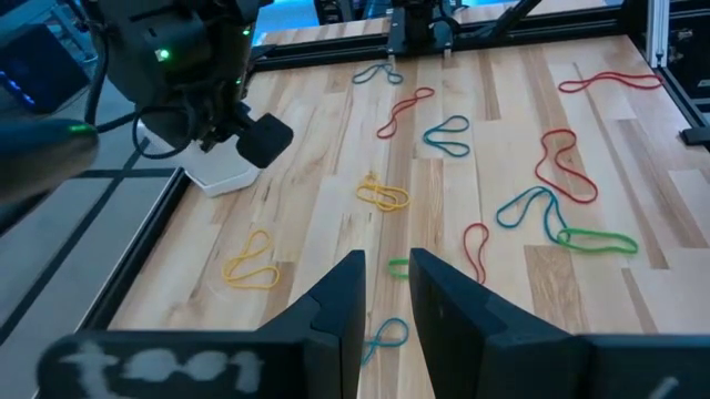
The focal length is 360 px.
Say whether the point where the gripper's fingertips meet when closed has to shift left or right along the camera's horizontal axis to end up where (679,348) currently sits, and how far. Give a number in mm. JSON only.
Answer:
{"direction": "right", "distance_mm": 23}

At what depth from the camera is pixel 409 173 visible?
507 mm

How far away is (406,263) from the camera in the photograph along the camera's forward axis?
41.7 centimetres

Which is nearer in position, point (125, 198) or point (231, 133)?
point (231, 133)

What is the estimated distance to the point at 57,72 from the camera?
2.658m

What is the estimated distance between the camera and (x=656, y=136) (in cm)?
46.7

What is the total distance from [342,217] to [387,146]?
0.476 feet

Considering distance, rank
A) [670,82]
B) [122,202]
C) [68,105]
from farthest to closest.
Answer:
[68,105] > [122,202] > [670,82]

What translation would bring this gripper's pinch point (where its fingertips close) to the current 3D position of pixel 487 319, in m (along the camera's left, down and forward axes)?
(-0.013, 0.002, -0.045)

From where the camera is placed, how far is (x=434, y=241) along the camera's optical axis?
1.407 ft

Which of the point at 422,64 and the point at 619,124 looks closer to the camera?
the point at 619,124

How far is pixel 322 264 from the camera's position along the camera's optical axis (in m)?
0.437

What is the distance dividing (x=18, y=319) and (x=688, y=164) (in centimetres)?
221.0

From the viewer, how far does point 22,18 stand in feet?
8.603

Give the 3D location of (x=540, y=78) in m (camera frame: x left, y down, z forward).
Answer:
(-0.304, -0.207, 0.591)

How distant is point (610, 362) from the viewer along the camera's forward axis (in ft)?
0.120

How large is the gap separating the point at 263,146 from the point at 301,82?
392 millimetres

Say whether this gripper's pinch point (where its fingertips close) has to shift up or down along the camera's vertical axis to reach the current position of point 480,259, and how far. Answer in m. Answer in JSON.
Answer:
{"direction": "down", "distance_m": 0.045}

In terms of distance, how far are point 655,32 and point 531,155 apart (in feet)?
1.033

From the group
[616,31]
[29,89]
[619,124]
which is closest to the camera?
[619,124]

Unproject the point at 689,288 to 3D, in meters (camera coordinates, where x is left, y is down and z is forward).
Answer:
(-0.319, 0.082, 0.341)

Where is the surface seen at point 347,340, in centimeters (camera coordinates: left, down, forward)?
(0.2, 2.4, 6.1)

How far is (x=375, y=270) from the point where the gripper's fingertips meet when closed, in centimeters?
31.4

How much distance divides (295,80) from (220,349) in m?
0.755

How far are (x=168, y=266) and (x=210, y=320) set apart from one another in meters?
0.116

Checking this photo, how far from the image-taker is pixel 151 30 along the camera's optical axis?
0.833ft

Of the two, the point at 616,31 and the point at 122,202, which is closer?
the point at 616,31
